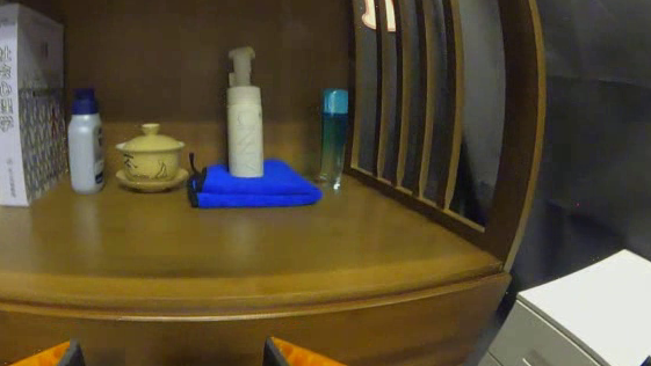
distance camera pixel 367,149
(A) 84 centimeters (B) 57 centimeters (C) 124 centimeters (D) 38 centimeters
B
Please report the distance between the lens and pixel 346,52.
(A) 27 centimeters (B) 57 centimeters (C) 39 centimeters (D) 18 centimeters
B
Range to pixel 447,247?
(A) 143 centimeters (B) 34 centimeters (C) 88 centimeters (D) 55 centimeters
B
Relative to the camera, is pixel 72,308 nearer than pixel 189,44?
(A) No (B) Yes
B
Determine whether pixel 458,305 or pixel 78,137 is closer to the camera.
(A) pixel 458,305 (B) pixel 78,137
A
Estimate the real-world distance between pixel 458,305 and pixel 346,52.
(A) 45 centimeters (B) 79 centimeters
A
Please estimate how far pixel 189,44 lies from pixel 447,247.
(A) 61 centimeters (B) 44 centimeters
B
